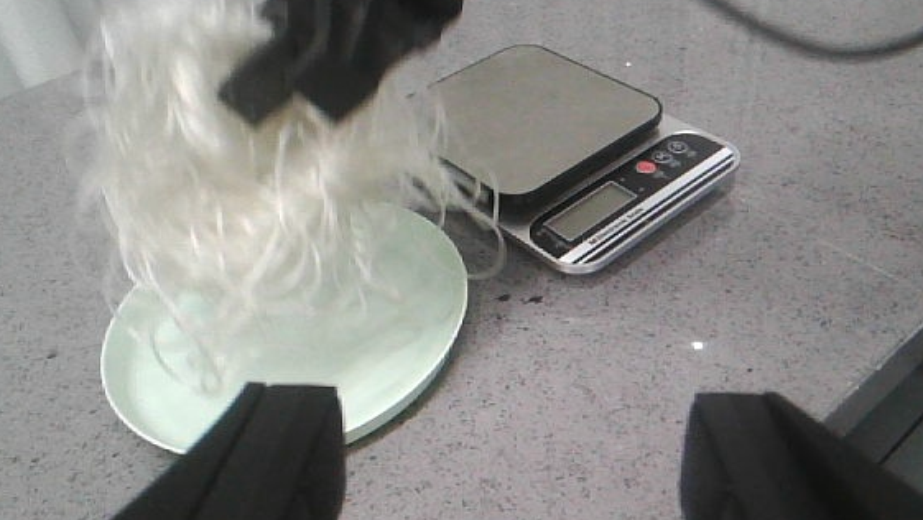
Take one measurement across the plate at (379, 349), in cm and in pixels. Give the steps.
Actual span ~ 17.2 cm
Opposite edges: (110, 403), (467, 299)
Span in pixels = sqrt((467 - 110)**2 + (403 - 299)**2) = 372 px
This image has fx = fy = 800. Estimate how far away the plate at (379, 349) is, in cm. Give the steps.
Depth = focal length * actual span / span in pixels = 800 * 17.2 / 372 = 37.0 cm
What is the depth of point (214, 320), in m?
0.355
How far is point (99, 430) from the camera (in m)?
0.391
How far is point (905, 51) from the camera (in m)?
0.591
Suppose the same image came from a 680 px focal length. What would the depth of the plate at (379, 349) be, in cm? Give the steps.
Depth = focal length * actual span / span in pixels = 680 * 17.2 / 372 = 31.4 cm
